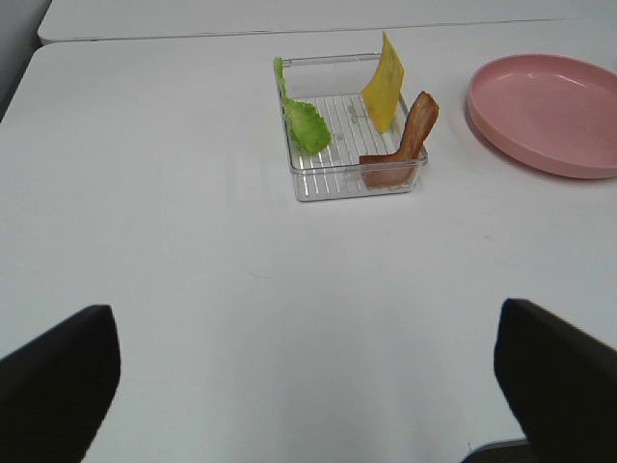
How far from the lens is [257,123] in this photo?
21.95 inches

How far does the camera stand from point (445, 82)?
0.619 metres

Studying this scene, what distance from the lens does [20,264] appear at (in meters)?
0.423

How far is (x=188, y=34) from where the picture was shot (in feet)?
2.247

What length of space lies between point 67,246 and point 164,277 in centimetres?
9.9

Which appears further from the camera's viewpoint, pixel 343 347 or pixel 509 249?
pixel 509 249

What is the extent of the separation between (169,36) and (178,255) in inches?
15.25

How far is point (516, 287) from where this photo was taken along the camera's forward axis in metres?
0.417

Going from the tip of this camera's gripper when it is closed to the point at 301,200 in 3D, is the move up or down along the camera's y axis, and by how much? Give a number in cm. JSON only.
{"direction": "up", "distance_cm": 4.2}

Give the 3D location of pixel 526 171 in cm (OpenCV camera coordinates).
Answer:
(23.6, -4.2, 51.3)

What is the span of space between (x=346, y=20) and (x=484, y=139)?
30.3 centimetres

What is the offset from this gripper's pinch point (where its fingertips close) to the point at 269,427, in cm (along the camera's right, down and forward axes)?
(-2.6, 12.1, 21.6)

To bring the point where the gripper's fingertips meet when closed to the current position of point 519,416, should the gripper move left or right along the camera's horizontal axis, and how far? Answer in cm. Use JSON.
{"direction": "right", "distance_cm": 4.9}

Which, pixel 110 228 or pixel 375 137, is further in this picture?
pixel 375 137

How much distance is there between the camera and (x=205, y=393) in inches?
13.87

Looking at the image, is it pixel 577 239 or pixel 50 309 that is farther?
pixel 577 239

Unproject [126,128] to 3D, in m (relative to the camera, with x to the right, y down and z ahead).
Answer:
(-0.206, -0.093, 0.547)

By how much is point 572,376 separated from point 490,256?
1.204ft

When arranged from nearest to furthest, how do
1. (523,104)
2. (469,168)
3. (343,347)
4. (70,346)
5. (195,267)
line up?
(70,346) < (343,347) < (195,267) < (469,168) < (523,104)

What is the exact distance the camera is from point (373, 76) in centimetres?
58.4

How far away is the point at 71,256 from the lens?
16.96 inches

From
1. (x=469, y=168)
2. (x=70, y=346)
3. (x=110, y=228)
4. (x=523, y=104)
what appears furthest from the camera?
(x=523, y=104)

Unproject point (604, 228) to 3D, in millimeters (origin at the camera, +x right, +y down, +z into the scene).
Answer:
(287, 17, 462)

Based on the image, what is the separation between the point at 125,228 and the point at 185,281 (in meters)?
0.088

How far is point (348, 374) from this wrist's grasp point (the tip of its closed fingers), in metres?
0.261

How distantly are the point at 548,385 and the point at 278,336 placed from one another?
0.982ft

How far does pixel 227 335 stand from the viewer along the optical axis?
38.3 centimetres
